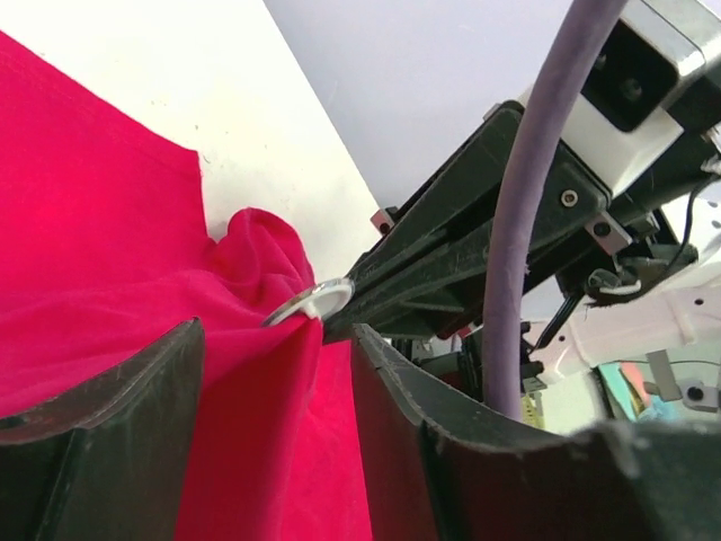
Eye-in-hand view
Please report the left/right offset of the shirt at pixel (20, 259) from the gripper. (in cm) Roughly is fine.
left 12
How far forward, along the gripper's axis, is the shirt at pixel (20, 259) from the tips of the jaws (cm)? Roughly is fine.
7
